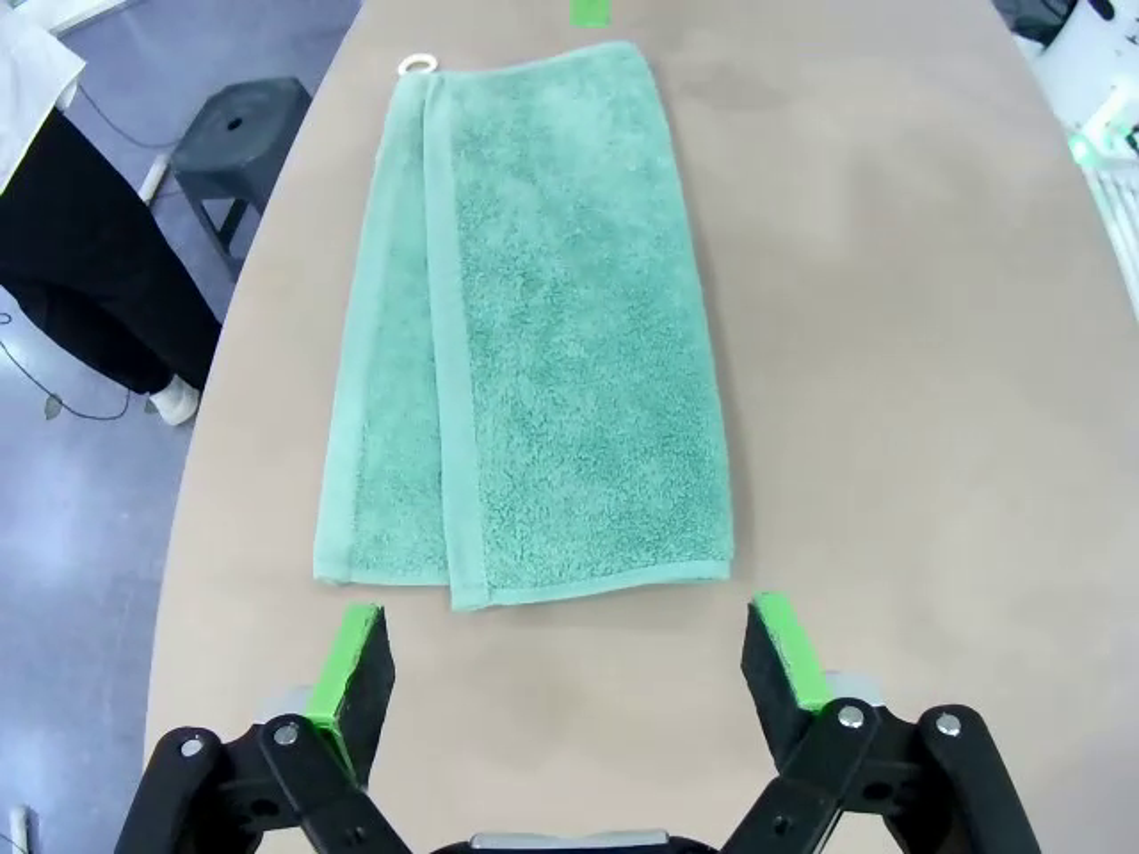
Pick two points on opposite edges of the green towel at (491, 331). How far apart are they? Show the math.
Actual size ~ 19.4 cm
Edges: (344, 350), (701, 306)
Size in pixels = sqrt((701 - 344)**2 + (350 - 306)**2) = 360 px
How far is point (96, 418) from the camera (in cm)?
135.8
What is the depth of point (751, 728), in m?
0.26
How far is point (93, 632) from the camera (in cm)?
118.0
